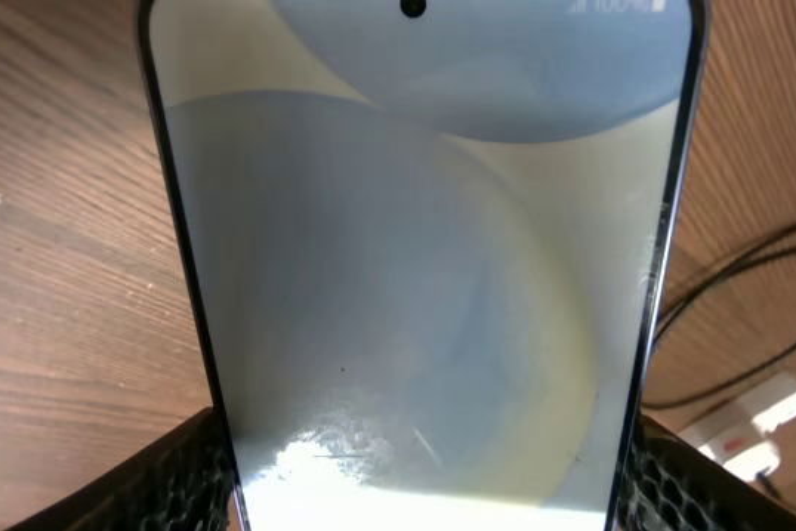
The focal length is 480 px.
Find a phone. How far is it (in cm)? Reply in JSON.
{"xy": [422, 147], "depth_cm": 6.7}
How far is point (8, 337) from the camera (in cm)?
23.1
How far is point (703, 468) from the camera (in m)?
0.07
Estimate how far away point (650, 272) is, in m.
0.07
